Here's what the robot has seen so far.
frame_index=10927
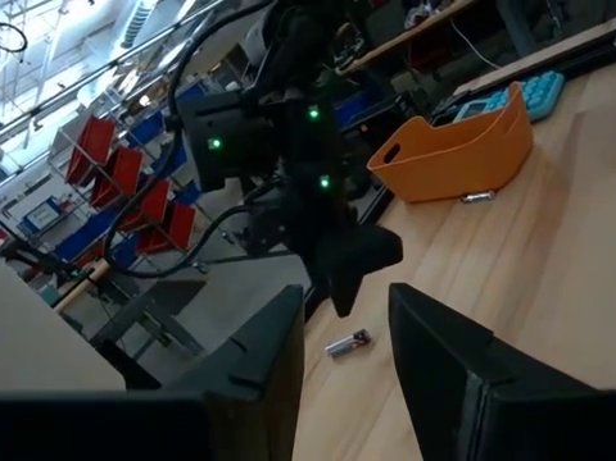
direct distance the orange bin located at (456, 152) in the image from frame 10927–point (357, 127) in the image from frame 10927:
2.23 m
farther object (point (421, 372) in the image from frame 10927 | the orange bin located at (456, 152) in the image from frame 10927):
the orange bin located at (456, 152) in the image from frame 10927
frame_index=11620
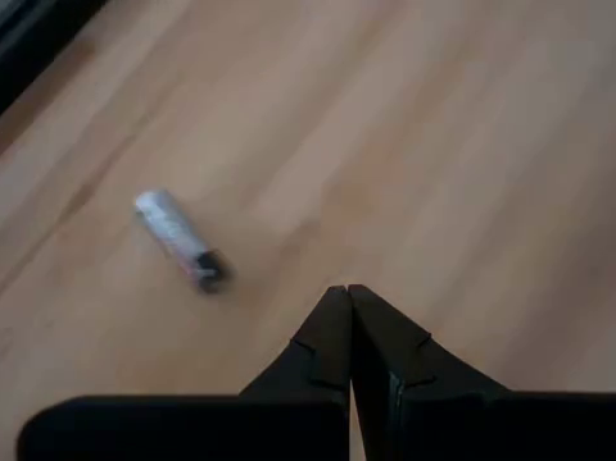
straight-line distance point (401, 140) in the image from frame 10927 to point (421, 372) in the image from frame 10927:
0.62 m
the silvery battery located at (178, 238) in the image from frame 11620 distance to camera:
0.18 m
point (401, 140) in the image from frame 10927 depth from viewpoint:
0.66 m
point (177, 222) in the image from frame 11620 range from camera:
0.18 m
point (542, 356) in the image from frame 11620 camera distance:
0.15 m
